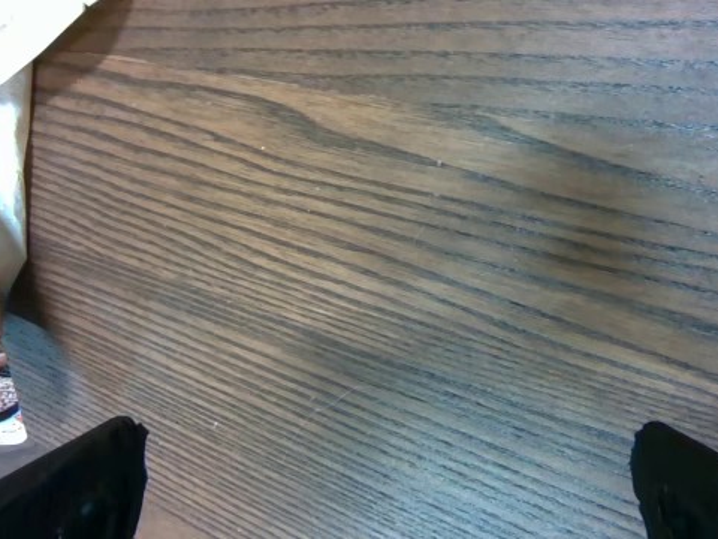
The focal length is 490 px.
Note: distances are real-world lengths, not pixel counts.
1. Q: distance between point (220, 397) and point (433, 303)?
8.6 centimeters.
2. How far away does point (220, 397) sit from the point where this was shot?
17.4 centimeters.
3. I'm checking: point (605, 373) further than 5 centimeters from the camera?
Yes.
